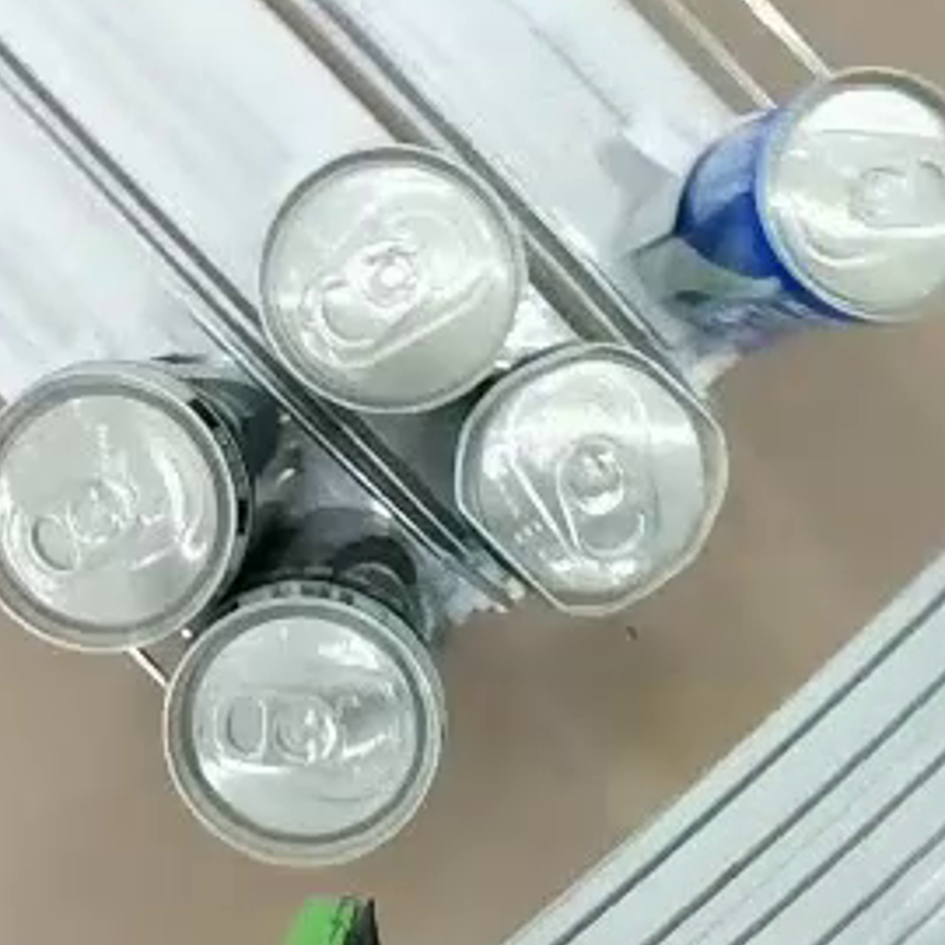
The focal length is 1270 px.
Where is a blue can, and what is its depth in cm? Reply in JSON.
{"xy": [852, 201], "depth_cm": 24.1}
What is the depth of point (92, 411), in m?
0.228
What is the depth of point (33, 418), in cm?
22.8
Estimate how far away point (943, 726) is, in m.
0.567
